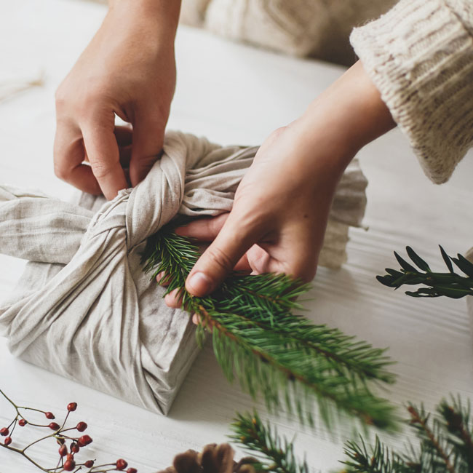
Give me the depth of the pine sprig seen at [276, 339]. Report lengths in centimeters. Answer in a sentence. -> Seen from the camera, the pine sprig seen at [276, 339] lies at a depth of 49.9 centimetres.
How wide is the pine sprig seen at [276, 339] from the gripper's point of view, in centimeters? Answer in a sentence. -> The pine sprig seen at [276, 339] is approximately 8.7 centimetres in width.
